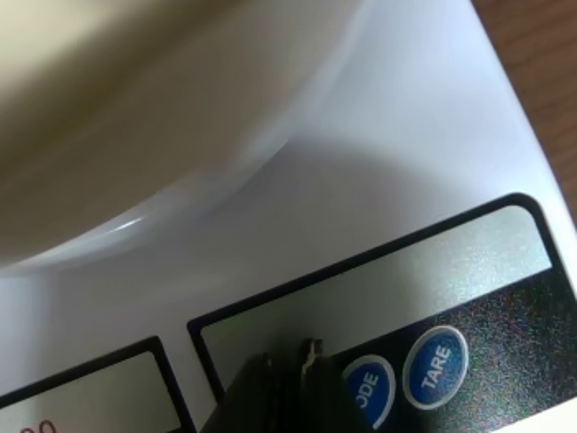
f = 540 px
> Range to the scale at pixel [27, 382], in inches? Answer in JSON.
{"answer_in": 3.7}
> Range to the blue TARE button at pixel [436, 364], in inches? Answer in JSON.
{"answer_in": 3.8}
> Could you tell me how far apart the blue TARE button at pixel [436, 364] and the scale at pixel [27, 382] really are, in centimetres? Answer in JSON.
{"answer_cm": 7.3}
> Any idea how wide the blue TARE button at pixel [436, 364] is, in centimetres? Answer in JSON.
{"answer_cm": 1.1}
